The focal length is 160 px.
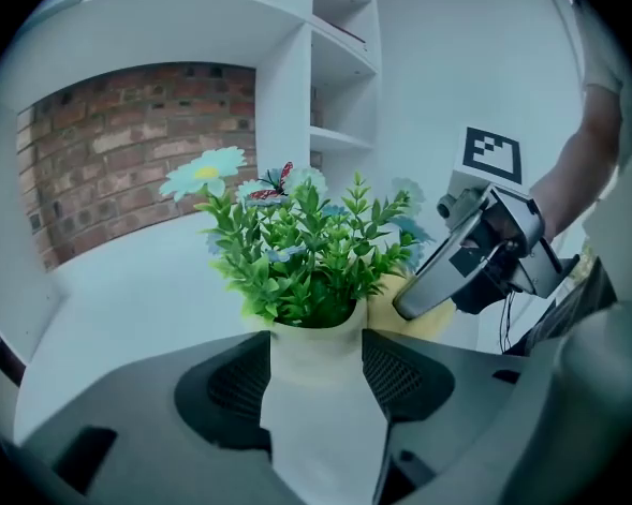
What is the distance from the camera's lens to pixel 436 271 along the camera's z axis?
0.109 m

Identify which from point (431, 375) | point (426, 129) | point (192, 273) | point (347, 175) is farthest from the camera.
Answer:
point (347, 175)

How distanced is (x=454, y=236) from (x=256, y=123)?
1.766ft

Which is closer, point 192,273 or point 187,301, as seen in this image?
point 187,301

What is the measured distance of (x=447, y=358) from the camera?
0.148ft

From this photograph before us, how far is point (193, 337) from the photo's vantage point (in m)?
0.165

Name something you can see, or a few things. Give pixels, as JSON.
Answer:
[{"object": "flower pot", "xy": [322, 435]}]

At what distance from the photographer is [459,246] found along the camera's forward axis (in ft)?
0.319

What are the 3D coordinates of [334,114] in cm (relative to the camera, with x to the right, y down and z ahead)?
(6.6, -50.6, 48.4)

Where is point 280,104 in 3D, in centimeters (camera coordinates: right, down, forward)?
(-8.2, -34.2, 29.2)

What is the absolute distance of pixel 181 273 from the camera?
0.247m

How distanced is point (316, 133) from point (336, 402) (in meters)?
0.416

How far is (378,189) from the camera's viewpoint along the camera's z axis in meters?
0.487

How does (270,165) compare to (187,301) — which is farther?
(270,165)

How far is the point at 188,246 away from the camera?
0.310 metres

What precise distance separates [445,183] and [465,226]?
37.0 cm

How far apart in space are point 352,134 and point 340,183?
0.592 feet

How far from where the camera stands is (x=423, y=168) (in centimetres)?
36.7
